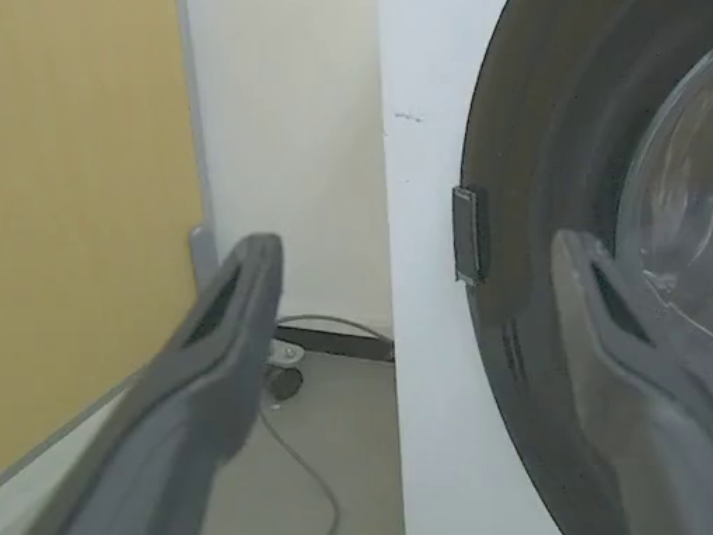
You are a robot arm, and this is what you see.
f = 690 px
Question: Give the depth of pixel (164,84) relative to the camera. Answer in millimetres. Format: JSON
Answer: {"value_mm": 1030}

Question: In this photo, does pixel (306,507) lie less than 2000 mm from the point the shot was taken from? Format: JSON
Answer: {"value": true}

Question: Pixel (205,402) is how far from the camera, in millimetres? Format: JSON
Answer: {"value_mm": 84}

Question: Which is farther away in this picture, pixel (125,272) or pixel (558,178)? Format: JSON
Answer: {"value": "pixel (125,272)"}

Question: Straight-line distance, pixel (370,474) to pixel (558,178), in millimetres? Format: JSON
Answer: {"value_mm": 643}

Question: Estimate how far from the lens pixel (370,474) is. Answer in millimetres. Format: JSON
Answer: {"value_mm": 939}

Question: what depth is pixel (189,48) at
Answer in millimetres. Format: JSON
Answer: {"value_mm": 1073}

